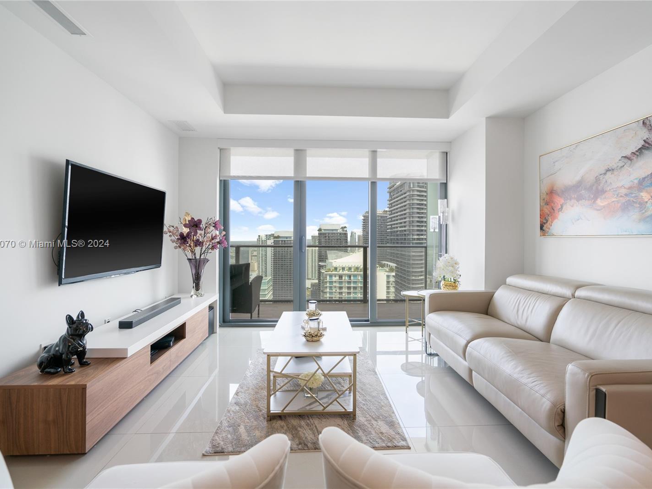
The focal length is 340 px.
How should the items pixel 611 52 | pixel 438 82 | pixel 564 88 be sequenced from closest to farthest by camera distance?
1. pixel 611 52
2. pixel 564 88
3. pixel 438 82

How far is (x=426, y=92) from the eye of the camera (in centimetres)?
364

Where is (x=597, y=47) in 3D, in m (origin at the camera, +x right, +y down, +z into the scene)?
(1.85, -1.34, 2.29)

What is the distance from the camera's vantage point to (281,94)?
11.7 ft

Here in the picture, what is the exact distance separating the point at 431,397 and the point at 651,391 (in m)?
1.42

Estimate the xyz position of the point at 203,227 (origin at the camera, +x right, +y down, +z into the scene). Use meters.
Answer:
(-1.47, -0.20, 4.13)

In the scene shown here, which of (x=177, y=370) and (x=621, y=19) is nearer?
(x=621, y=19)

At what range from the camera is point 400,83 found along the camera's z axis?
349cm

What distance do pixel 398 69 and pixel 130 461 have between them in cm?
361

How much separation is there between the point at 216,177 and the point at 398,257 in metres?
2.73

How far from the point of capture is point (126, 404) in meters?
2.22

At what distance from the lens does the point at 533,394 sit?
1750mm

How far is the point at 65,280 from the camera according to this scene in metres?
2.27

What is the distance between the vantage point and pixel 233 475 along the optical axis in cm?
64

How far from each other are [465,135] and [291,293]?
10.1ft

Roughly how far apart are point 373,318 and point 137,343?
10.6ft

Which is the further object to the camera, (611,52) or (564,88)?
(564,88)

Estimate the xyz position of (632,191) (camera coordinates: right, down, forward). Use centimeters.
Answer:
(216, -37, 237)

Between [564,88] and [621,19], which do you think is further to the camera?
[564,88]

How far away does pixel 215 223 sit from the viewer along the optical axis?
402 centimetres

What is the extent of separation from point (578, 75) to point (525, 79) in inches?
15.4

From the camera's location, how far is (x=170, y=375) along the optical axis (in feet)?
10.0

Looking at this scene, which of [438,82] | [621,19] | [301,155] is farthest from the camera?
[301,155]
